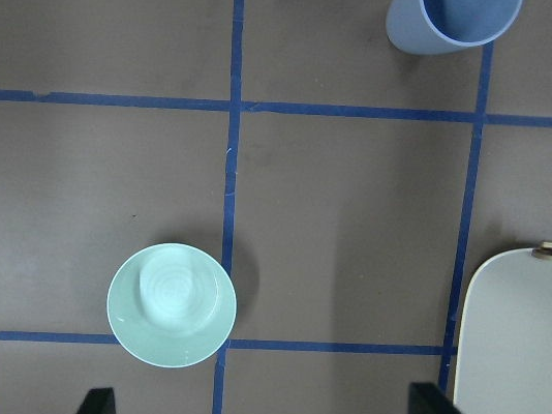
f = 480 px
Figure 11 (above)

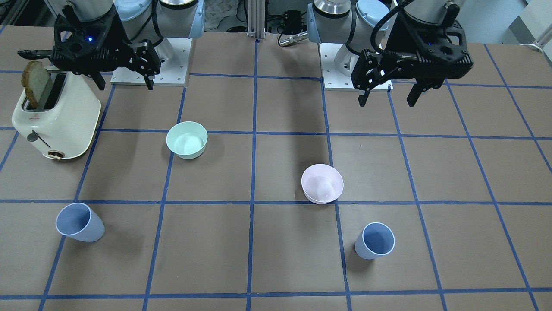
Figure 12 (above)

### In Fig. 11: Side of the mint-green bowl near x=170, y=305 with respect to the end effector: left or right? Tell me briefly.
The answer is left.

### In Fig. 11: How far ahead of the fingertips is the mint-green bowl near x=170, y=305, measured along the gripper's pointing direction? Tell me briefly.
The mint-green bowl near x=170, y=305 is 32.4 cm ahead.

